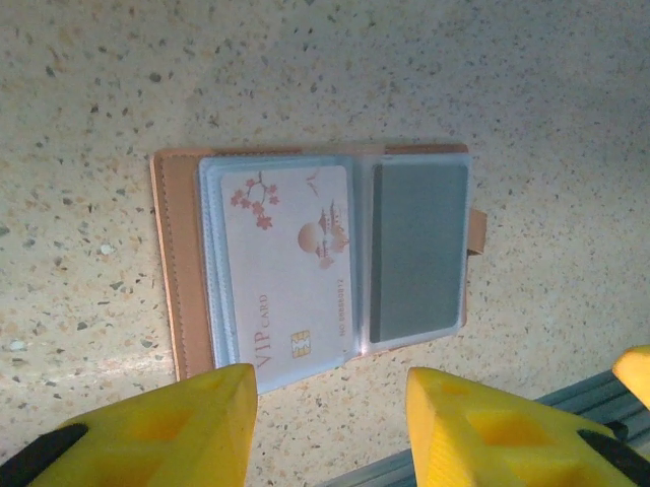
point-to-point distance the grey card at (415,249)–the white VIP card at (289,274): 7 centimetres.
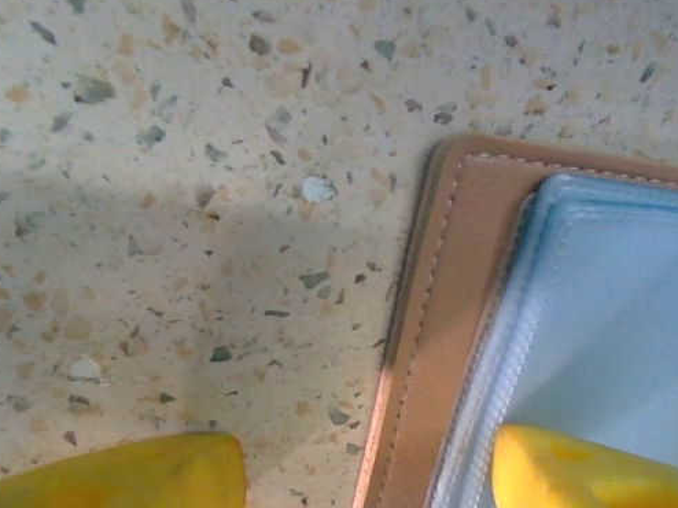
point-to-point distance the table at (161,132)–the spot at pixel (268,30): 2 centimetres.
